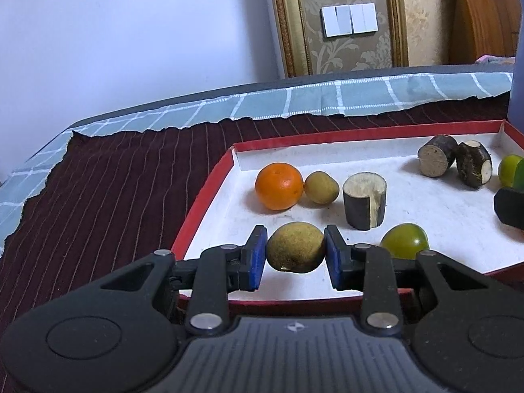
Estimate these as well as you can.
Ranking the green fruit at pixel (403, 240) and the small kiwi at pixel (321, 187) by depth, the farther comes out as the small kiwi.
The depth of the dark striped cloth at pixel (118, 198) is thirty-two centimetres.
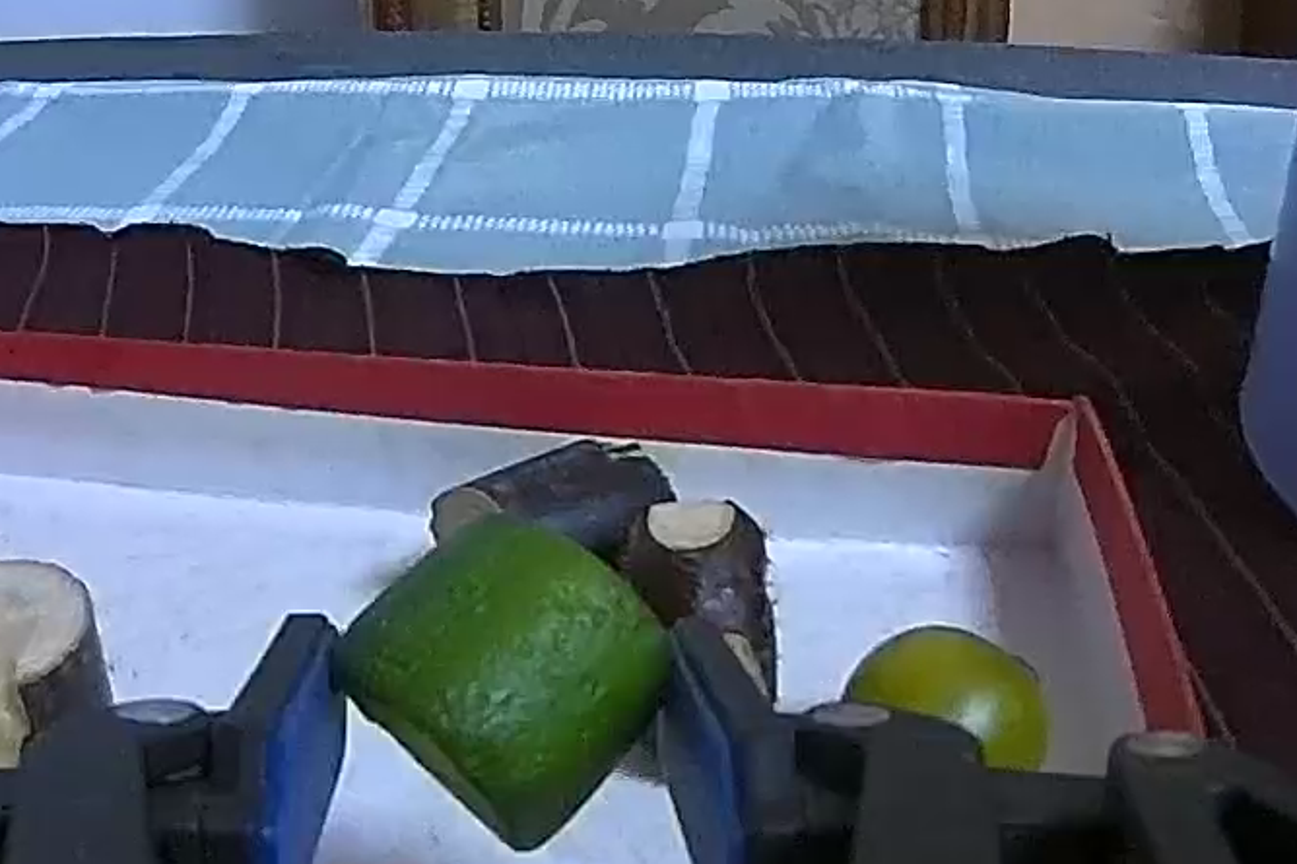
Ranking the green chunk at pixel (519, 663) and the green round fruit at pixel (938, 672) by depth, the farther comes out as the green round fruit.
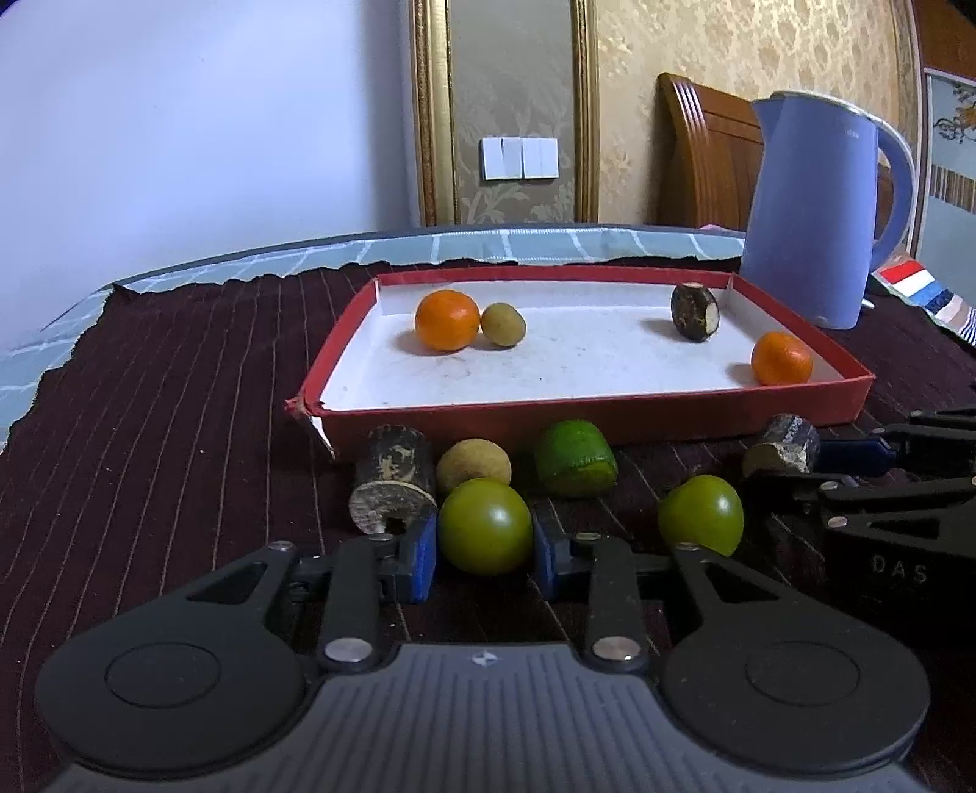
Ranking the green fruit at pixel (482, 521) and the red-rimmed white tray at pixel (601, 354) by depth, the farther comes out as the red-rimmed white tray.
